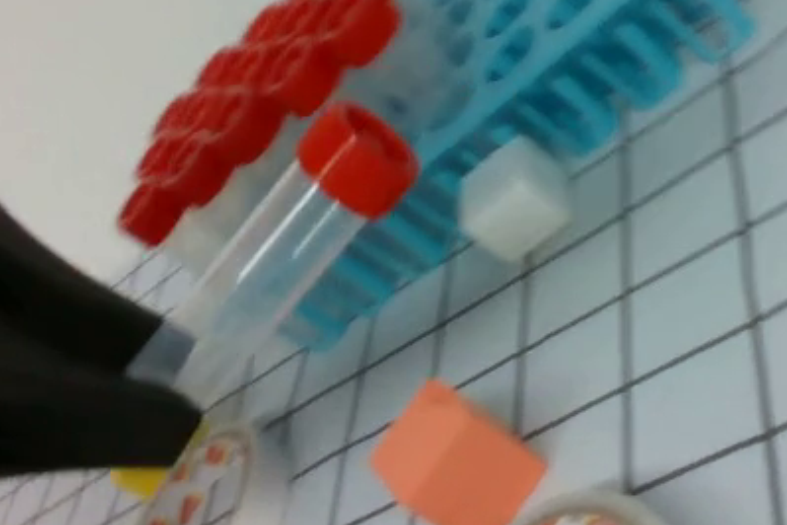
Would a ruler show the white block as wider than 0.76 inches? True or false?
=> True
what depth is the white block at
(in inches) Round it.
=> 17 inches
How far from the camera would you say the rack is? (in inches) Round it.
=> 17 inches
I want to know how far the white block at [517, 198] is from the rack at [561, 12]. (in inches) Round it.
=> 3 inches
